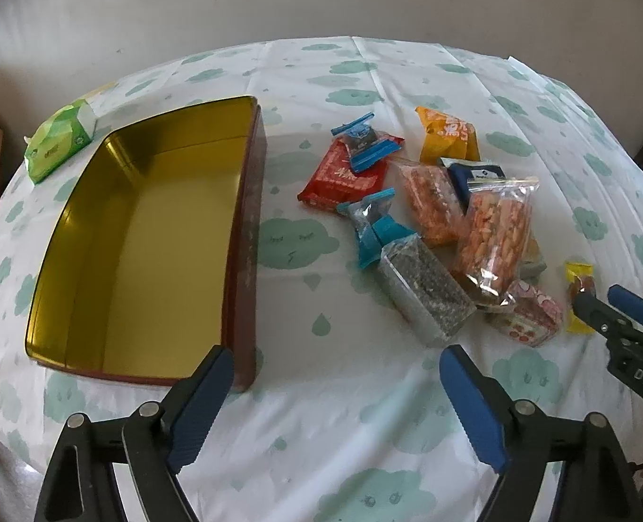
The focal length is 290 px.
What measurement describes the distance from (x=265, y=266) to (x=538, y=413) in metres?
0.179

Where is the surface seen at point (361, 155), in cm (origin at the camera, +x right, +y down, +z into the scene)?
(3.2, -8.5, 22.2)

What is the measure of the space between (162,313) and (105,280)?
0.075m

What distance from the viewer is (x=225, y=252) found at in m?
0.208

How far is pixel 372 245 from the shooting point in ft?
0.610

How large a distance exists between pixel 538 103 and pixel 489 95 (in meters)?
0.120

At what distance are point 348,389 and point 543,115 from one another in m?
0.483

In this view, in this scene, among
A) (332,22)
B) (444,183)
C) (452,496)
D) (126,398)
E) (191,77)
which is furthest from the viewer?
(332,22)

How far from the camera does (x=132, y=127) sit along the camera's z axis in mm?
231

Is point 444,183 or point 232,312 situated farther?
point 444,183

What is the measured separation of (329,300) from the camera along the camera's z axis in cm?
18.6

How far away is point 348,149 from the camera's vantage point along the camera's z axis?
0.742 ft

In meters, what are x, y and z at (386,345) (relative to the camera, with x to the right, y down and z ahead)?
(0.040, 0.052, 0.169)

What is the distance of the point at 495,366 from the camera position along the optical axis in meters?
0.157

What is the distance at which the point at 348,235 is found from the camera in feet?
0.689

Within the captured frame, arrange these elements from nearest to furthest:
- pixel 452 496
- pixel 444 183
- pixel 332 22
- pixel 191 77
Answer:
1. pixel 452 496
2. pixel 444 183
3. pixel 191 77
4. pixel 332 22

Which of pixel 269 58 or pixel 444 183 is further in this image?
pixel 269 58

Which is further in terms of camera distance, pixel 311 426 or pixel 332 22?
pixel 332 22

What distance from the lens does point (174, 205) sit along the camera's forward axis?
234 millimetres

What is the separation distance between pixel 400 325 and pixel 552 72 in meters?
1.584

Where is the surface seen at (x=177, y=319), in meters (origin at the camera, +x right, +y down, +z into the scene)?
(-0.101, 0.040, 0.182)

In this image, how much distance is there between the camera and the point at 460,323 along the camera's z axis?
0.139 meters

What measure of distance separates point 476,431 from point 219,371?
0.089 m
